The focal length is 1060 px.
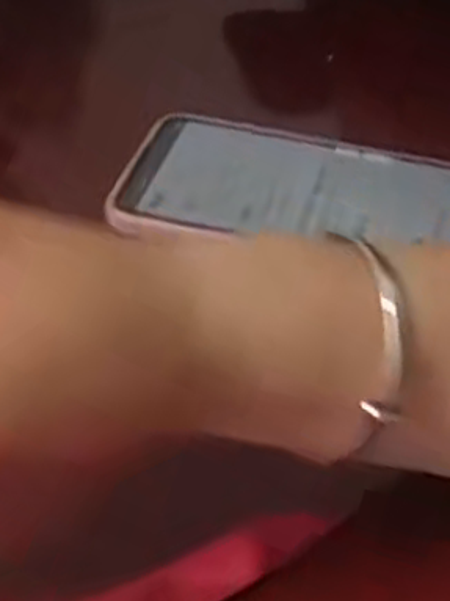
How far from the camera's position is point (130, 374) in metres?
0.217

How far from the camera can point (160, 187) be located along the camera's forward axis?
418mm

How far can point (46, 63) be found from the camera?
88.3 cm

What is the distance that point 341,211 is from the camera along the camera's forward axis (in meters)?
0.409

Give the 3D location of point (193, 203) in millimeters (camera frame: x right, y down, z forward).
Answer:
(-12, -38, 419)

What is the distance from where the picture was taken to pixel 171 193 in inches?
16.47

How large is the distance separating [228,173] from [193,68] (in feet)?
1.418

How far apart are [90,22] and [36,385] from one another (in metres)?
0.661

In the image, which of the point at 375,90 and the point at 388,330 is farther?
the point at 375,90

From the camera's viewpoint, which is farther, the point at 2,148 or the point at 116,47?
the point at 116,47

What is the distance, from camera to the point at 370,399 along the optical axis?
251 mm

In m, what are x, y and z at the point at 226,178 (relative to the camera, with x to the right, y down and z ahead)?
(0.001, -0.048, 0.421)

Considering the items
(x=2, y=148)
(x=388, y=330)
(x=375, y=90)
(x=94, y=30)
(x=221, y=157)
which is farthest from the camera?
(x=94, y=30)

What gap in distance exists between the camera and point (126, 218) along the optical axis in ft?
1.337

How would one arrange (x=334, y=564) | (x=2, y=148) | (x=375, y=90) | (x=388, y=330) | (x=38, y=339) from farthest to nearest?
(x=375, y=90)
(x=2, y=148)
(x=334, y=564)
(x=388, y=330)
(x=38, y=339)

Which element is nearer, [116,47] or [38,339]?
[38,339]

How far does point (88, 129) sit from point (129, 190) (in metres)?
0.526

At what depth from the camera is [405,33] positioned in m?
0.675

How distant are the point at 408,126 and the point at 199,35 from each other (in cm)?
17.3

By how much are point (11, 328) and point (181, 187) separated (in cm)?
22.0

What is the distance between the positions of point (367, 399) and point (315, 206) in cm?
17.3

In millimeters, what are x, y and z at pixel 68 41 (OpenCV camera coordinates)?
(-123, -204, 854)

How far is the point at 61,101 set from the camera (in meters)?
0.899
